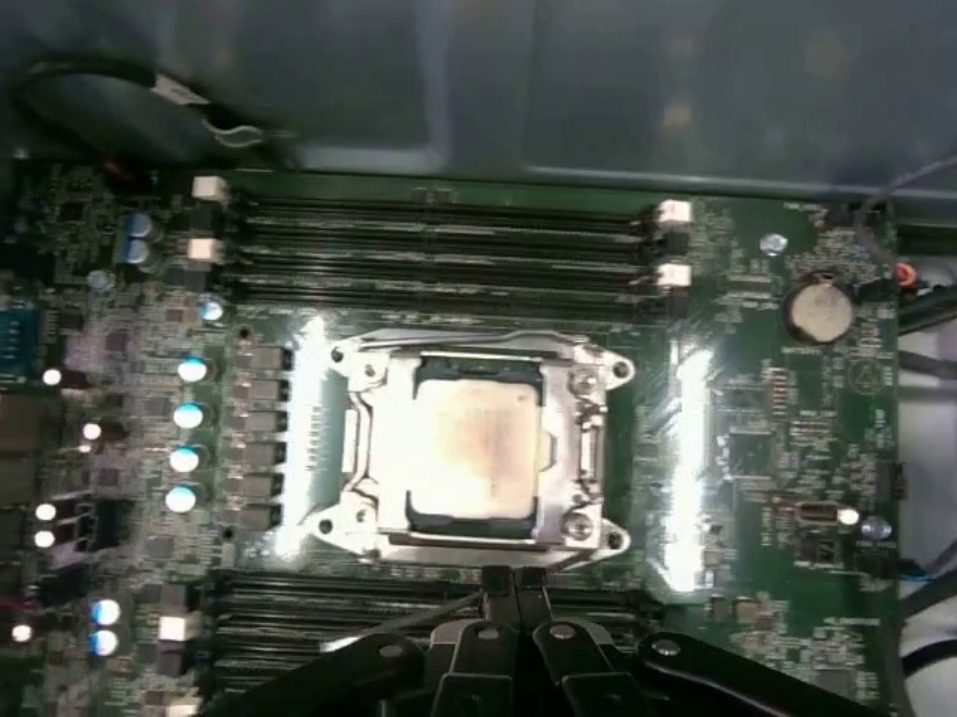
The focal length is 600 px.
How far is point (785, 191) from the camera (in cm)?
20.1
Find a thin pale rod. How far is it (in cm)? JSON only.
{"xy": [426, 610], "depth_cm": 18.7}
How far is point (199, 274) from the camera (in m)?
0.181
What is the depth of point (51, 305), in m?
0.197
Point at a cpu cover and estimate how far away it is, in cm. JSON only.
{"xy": [580, 448], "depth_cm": 19.0}
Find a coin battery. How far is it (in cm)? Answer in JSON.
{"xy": [820, 309], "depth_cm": 19.5}
